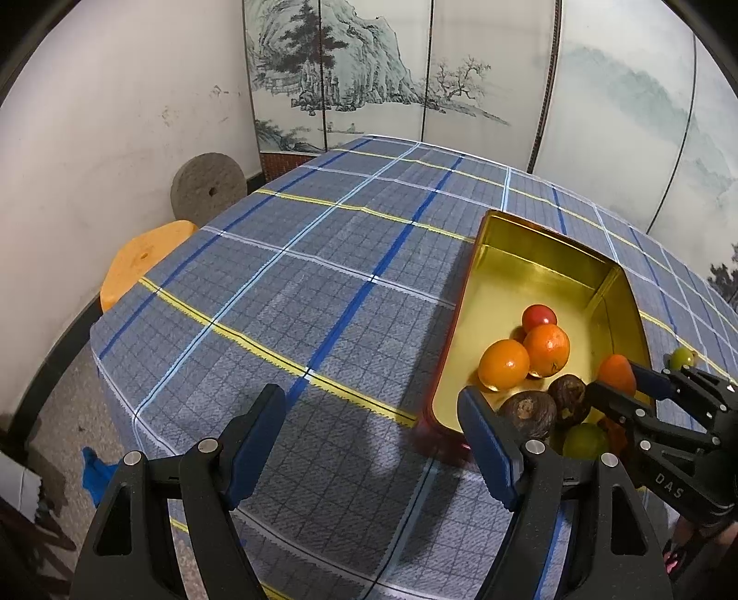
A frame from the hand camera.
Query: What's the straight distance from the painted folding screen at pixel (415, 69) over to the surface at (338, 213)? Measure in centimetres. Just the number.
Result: 97
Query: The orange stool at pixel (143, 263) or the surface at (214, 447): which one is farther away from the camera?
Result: orange stool at pixel (143, 263)
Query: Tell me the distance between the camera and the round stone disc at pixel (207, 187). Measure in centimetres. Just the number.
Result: 123
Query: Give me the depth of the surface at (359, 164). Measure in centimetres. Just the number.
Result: 45
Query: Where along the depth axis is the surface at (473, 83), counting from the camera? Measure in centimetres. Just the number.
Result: 70
